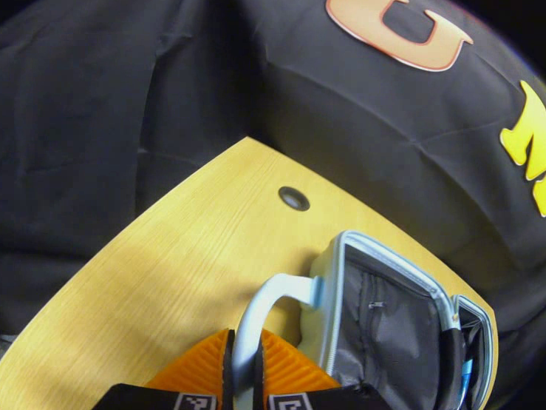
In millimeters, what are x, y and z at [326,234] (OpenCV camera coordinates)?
(74, 44, 318)

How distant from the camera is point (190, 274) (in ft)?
0.595

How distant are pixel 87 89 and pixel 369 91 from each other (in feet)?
1.500

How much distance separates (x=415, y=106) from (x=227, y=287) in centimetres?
42.8

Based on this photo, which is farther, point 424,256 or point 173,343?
point 424,256

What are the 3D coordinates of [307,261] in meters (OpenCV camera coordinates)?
(0.041, 0.073, 0.262)

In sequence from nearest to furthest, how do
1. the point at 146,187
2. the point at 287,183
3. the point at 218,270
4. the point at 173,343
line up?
the point at 173,343, the point at 218,270, the point at 287,183, the point at 146,187

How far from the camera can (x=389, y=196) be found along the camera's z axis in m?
0.437

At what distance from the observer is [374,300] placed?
0.727ft

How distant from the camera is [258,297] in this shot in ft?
0.442

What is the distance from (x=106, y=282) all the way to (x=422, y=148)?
0.499m

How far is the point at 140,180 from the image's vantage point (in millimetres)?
456

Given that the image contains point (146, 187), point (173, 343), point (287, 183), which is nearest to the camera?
point (173, 343)

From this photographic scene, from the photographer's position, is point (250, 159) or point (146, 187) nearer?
point (250, 159)

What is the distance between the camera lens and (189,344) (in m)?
0.138

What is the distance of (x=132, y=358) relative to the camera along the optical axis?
10.7 centimetres

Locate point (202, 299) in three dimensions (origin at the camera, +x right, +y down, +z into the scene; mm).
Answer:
(-56, 86, 171)

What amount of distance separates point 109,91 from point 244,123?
0.257m

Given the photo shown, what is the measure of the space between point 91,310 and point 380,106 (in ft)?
1.568

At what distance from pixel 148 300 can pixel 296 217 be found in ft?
0.708

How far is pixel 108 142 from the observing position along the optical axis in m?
0.344

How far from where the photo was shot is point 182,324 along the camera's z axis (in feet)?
0.480

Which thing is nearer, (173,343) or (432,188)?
(173,343)
